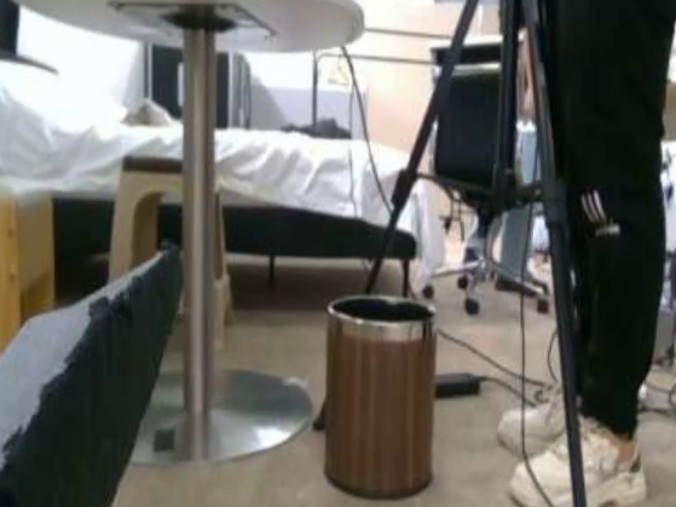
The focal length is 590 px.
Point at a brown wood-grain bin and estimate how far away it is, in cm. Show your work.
Location: (381, 392)
Endpoints: (326, 395), (435, 399)
Apparent span = sqrt((435 - 326)^2 + (399 - 395)^2) = 109 px
Physical span ≈ 20.7 cm
Depth = focal length * physical span / apparent span = 590 * 20.7 / 109 = 112.0 cm
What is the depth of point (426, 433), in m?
1.124
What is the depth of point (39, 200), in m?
1.194
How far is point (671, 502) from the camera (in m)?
1.157
